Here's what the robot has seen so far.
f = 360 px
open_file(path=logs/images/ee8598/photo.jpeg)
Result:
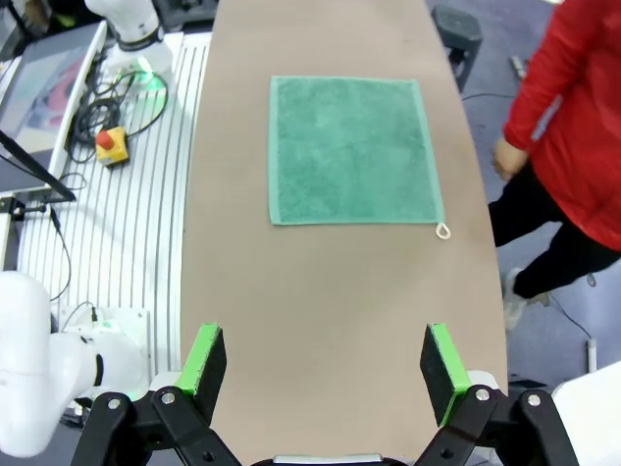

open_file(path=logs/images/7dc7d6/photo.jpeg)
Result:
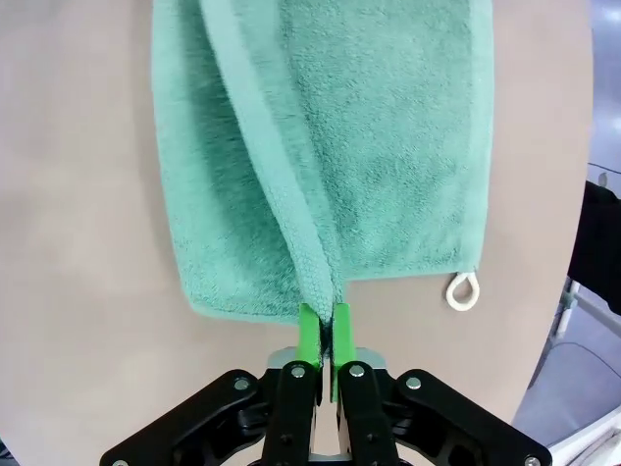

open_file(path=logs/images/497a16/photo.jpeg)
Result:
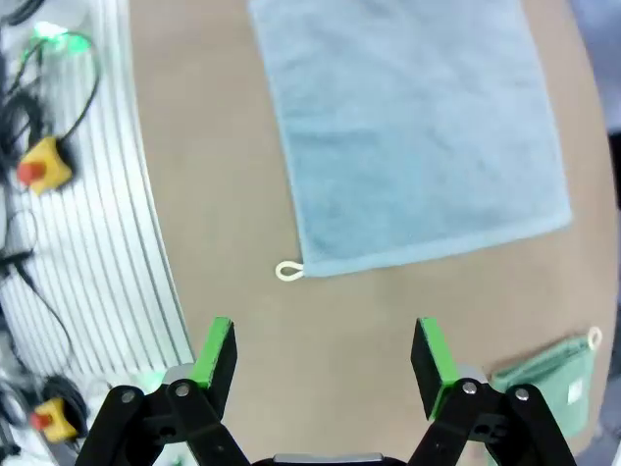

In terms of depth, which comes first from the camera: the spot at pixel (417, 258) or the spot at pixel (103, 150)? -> The spot at pixel (417, 258) is closer.
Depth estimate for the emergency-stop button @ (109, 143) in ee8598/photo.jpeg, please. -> Depth: 73.6 centimeters.
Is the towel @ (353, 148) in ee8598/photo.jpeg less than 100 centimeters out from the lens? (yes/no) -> Yes
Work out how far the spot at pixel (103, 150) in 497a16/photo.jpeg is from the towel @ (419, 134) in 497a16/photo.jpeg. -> Approximately 48.6 centimeters.
